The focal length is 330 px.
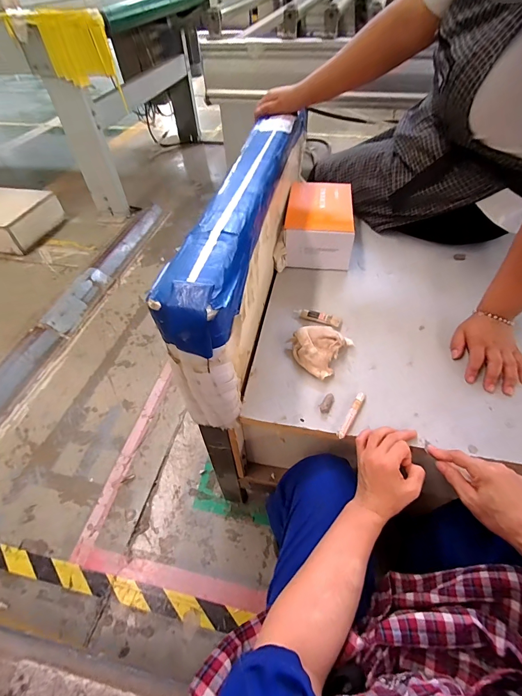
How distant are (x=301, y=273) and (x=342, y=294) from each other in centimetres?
11.4

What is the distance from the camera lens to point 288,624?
1.144 feet

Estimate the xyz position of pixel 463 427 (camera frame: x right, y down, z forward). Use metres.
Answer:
(0.315, 0.123, 0.510)

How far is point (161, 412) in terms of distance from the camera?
1119 millimetres

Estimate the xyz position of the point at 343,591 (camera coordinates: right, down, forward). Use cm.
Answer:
(9.5, 28.0, 37.8)

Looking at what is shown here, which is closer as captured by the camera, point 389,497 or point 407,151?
point 389,497

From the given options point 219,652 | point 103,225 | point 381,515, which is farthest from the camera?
point 103,225

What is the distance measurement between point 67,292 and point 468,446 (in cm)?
157.1

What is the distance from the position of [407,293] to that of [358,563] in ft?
1.741

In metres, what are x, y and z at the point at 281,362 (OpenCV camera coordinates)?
(0.038, 0.027, 0.600)

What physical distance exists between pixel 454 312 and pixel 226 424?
50.3 centimetres

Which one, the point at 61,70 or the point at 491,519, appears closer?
the point at 491,519

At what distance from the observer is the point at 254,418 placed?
533mm

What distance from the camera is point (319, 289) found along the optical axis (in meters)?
0.728

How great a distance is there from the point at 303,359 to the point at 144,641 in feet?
2.474

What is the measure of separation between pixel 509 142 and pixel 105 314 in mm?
1460

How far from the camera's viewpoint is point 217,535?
2.862 ft

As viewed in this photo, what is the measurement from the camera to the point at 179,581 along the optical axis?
811 millimetres

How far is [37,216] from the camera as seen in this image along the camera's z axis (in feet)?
5.946

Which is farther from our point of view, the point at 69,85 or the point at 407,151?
the point at 69,85

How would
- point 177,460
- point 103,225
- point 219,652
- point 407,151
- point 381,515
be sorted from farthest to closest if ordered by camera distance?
point 103,225
point 177,460
point 407,151
point 381,515
point 219,652

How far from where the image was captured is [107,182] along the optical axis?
185.4cm

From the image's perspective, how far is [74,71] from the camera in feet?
4.695
